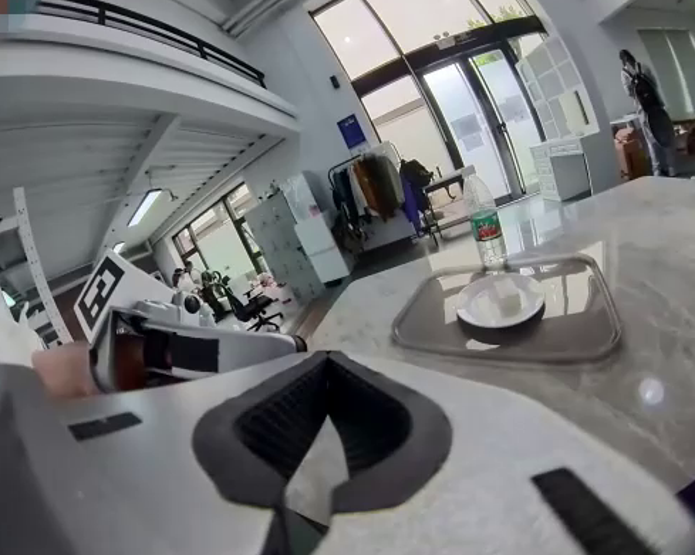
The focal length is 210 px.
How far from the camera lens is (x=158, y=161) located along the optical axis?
190.6 centimetres

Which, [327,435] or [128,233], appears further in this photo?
[128,233]

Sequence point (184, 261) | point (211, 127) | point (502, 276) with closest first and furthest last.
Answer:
1. point (502, 276)
2. point (211, 127)
3. point (184, 261)

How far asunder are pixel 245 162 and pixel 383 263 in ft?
9.468

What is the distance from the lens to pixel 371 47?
221.0 cm

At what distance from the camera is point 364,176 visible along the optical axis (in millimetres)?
2562

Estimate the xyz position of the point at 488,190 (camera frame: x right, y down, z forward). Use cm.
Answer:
(30.7, -17.5, 39.6)

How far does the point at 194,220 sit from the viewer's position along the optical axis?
4179 mm

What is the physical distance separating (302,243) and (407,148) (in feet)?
7.162

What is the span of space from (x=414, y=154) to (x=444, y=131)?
1.914 feet

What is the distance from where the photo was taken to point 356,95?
2.451 meters

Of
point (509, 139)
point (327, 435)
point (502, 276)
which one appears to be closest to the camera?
point (327, 435)

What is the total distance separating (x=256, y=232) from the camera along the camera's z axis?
10.660ft

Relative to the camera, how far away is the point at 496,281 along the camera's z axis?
1.284 feet

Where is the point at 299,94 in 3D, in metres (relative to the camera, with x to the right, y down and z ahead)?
(-0.716, -2.847, 2.556)

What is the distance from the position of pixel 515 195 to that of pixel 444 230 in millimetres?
1346

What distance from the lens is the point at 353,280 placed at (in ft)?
9.712

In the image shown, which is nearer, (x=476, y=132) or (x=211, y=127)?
(x=211, y=127)

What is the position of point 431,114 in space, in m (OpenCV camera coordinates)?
(1.318, -2.380, 2.555)

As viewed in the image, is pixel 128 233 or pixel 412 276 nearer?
pixel 412 276

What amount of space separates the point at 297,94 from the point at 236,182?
79.00 inches

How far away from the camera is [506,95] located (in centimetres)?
214.0

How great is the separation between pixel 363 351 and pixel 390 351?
0.056 m
